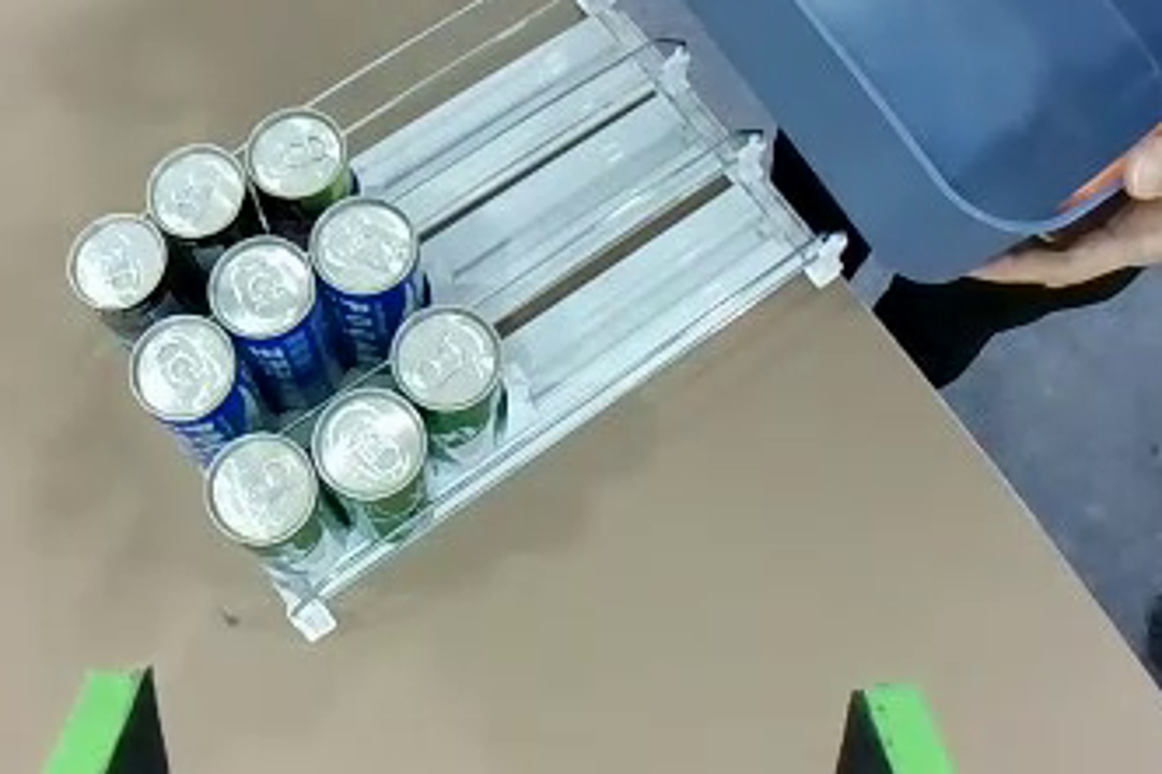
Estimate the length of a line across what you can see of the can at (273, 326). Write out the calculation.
Physical span: about 4.4 cm
Edge pixels: (237, 345), (321, 303)
Span in pixels = sqrt((321 - 237)^2 + (345 - 303)^2) = 94 px
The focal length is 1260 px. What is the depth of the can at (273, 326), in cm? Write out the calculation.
Distance = focal length * physical span / span in pixels = 1260 * 4.4 / 94 = 59.0 cm
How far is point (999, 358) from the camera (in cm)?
167.3
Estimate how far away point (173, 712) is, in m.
0.667
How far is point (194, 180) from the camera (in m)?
0.627
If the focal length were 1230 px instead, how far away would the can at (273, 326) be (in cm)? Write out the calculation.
Distance = focal length * physical span / span in pixels = 1230 * 4.4 / 94 = 57.6 cm
